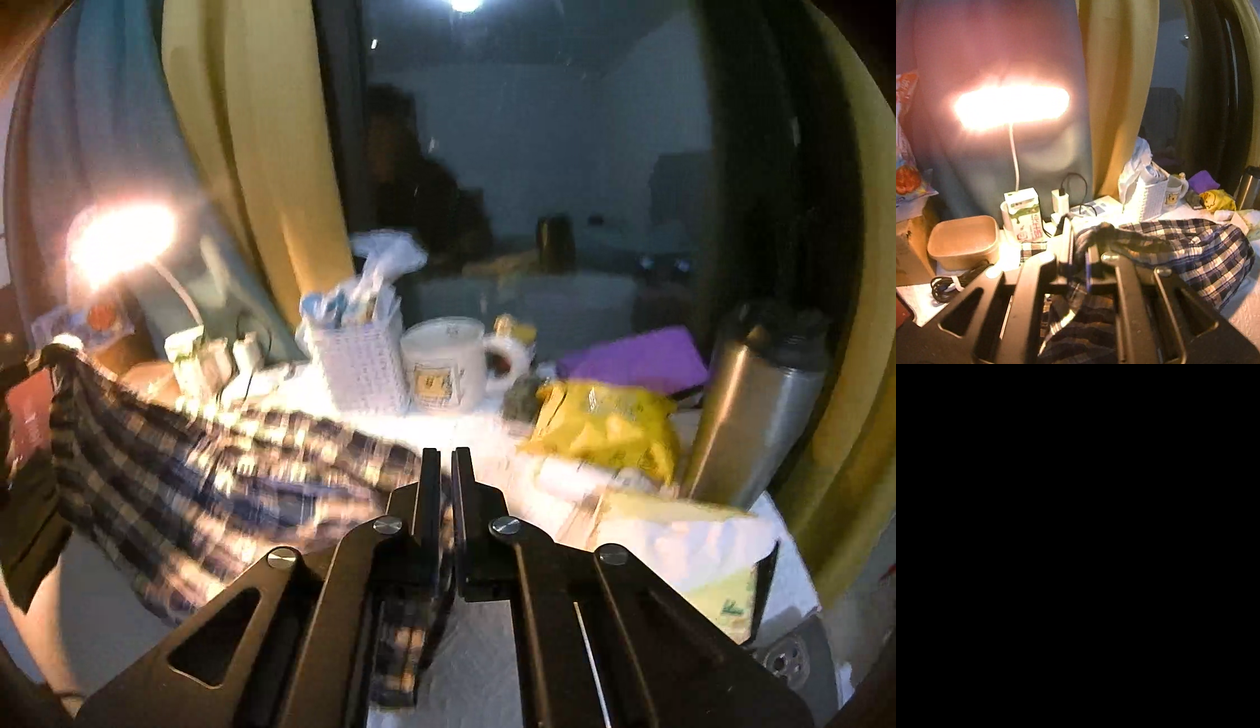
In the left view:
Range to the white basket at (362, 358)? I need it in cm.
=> 36.4 cm
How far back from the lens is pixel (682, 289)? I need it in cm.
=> 50.8 cm
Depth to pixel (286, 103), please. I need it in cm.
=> 26.7 cm
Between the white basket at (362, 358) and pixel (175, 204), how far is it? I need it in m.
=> 0.335 m
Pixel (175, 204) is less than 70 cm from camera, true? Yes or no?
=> yes
